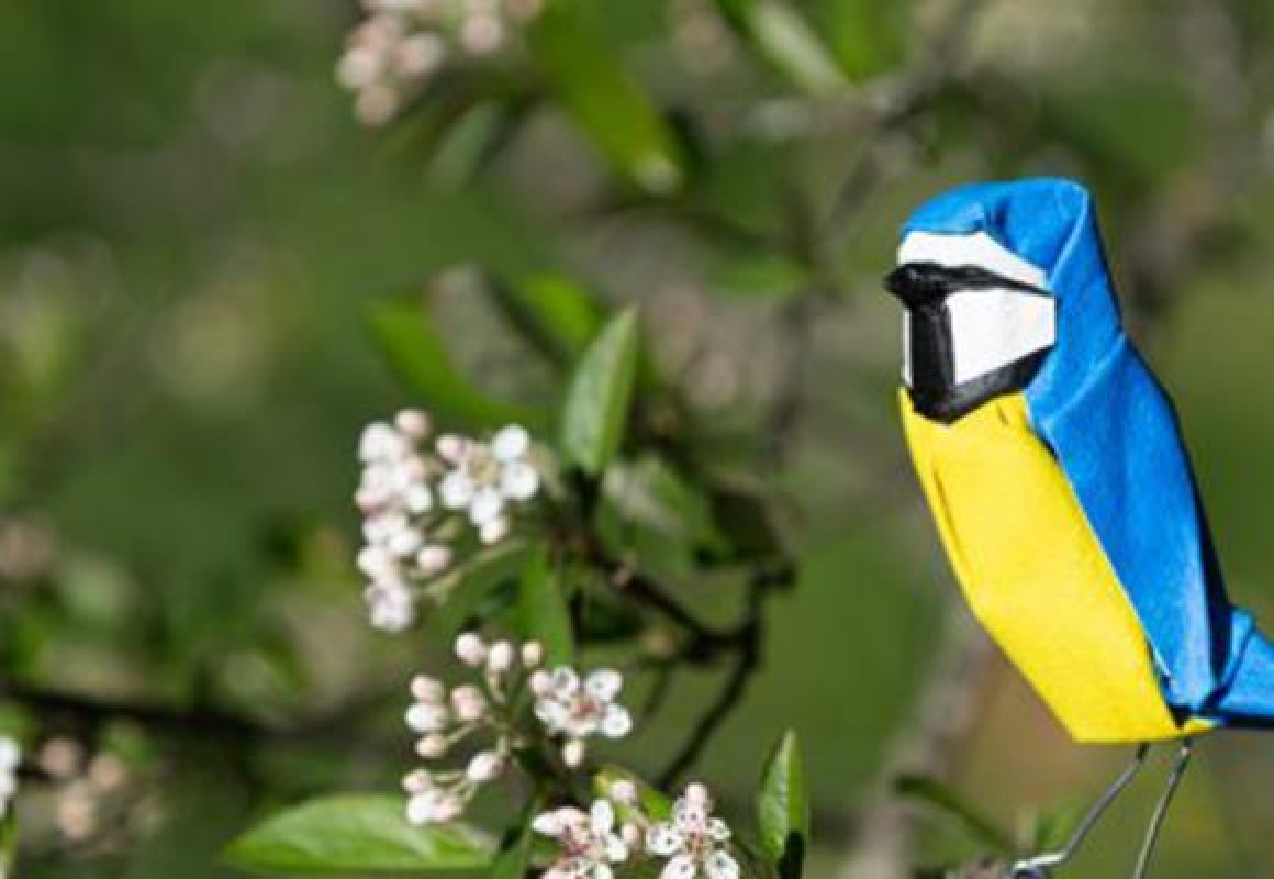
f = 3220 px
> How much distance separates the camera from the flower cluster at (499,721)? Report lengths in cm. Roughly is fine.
approximately 38 cm
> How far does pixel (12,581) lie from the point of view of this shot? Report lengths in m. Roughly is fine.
approximately 0.57 m
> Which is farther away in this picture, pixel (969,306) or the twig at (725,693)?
the twig at (725,693)
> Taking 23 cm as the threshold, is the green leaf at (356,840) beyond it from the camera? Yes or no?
yes
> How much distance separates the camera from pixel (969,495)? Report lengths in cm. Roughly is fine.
approximately 34 cm
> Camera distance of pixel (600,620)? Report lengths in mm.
approximately 442 mm
